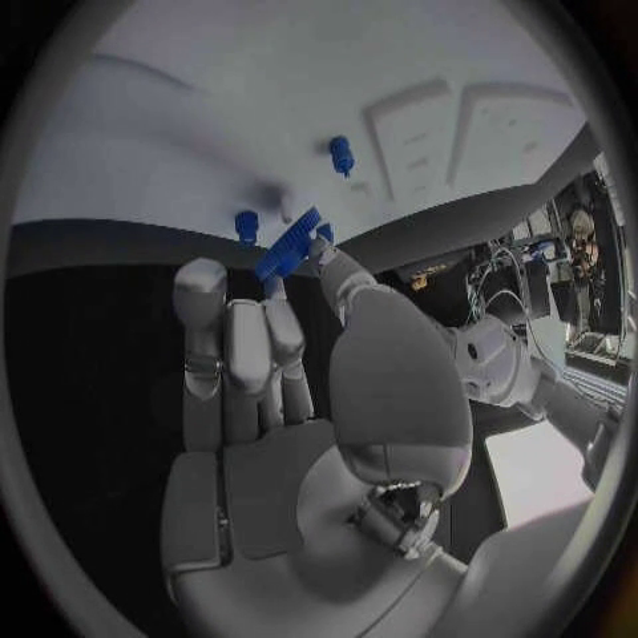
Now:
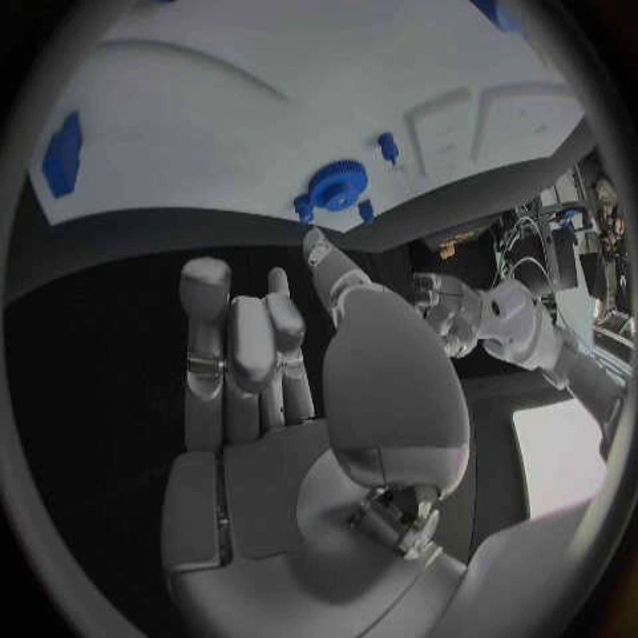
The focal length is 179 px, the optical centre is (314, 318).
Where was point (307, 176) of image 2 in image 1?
[245, 190]
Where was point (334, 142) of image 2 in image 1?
[270, 147]
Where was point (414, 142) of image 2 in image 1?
[376, 153]
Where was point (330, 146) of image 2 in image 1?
[266, 153]
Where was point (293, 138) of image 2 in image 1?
[215, 142]
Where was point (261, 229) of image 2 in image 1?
[206, 250]
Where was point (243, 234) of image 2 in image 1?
[188, 254]
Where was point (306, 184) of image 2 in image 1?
[245, 200]
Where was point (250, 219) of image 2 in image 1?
[191, 239]
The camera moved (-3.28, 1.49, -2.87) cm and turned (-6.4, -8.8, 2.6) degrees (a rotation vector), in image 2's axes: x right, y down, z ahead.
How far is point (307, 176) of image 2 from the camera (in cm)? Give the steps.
Match in image 1: (245, 190)
Lens distortion: too large to triangulate
Estimated depth: about 14.4 cm
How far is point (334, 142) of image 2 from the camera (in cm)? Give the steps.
Match in image 1: (270, 147)
Lens distortion: too large to triangulate
Estimated depth: about 11.1 cm
